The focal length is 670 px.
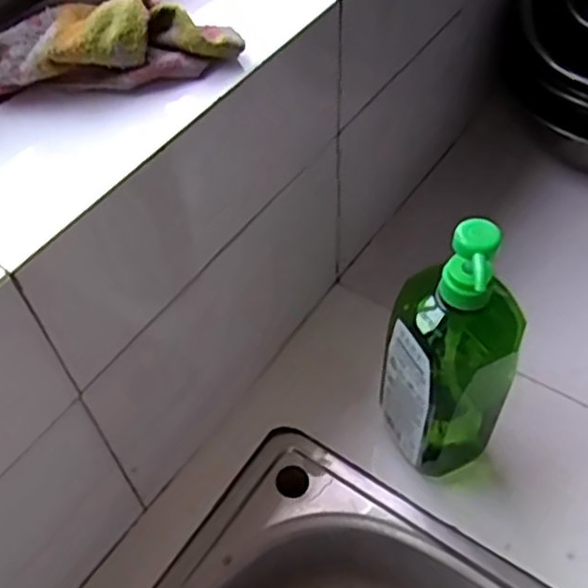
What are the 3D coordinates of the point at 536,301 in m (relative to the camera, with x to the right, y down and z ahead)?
(0.318, 0.009, 0.894)

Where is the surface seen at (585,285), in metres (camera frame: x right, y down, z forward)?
(0.366, -0.012, 0.856)

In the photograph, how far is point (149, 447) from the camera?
756mm

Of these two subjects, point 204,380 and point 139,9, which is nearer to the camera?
point 139,9

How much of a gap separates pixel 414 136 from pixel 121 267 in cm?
41.5

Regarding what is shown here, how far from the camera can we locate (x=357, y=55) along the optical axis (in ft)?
2.36

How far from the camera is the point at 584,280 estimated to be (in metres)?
0.86

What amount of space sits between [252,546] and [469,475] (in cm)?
21.0

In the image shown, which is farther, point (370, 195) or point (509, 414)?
point (370, 195)

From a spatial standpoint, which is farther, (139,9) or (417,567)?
(417,567)

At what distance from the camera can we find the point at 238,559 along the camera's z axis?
58.9 cm

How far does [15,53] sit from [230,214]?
12.53 inches

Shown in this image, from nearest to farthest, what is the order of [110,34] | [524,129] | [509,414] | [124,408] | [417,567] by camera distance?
[110,34] → [417,567] → [509,414] → [124,408] → [524,129]

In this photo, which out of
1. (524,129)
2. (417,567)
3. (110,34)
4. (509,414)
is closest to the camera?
(110,34)

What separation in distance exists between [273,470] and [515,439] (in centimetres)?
23.5

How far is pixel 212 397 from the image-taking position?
761 millimetres

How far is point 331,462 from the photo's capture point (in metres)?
0.64

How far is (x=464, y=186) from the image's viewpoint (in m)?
0.89

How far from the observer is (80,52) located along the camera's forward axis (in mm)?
410

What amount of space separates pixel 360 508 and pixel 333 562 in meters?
0.13

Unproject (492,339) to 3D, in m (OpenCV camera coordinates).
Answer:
(0.150, 0.034, 0.516)

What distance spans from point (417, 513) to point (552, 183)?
476 millimetres

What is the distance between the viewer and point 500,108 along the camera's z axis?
33.07 inches
